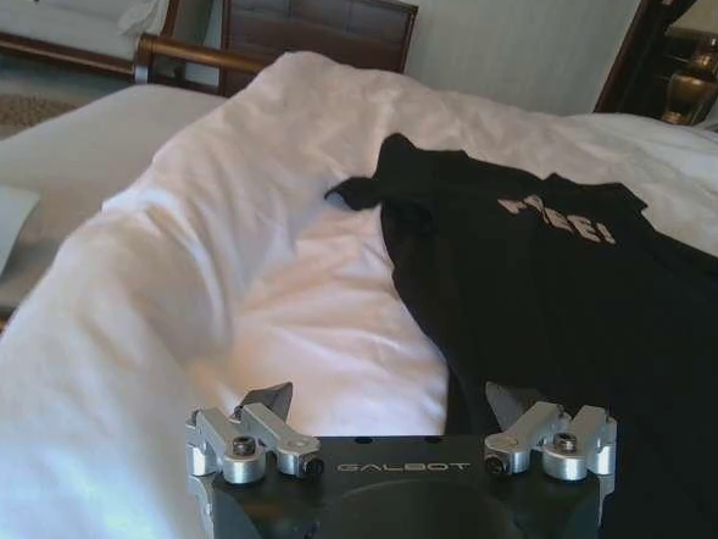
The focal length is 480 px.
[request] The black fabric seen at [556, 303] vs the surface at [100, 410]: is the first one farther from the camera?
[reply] Yep
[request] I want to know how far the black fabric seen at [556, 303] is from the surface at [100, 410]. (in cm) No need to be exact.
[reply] About 39 centimetres
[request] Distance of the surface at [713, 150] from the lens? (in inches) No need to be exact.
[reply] About 48 inches
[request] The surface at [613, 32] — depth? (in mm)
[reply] About 3457 millimetres
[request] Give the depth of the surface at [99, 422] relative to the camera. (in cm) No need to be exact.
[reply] About 22 centimetres
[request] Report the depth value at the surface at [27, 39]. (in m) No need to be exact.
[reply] About 2.74 metres
